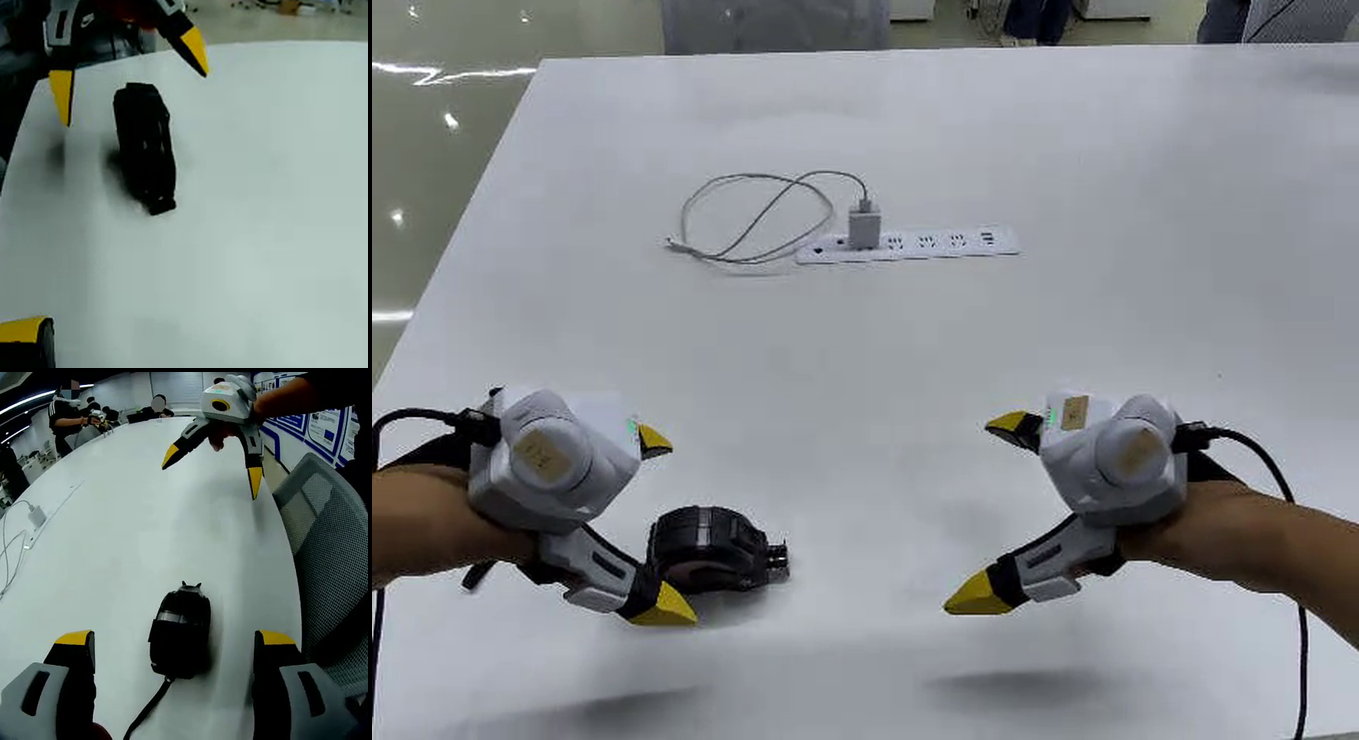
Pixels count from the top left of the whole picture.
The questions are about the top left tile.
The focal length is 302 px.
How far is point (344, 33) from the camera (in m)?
3.105
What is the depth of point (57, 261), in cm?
20.6
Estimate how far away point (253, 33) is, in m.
2.769
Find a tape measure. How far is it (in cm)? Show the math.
Location: (144, 147)
Endpoints: (137, 83), (154, 214)
Size in the image = √((154 − 137)² + (214 − 83)²) = 132 px
Real size ≈ 11.4 cm
Distance from the camera = focal length × real size ÷ size in the image = 302 × 11.4 ÷ 132 = 26.1 cm
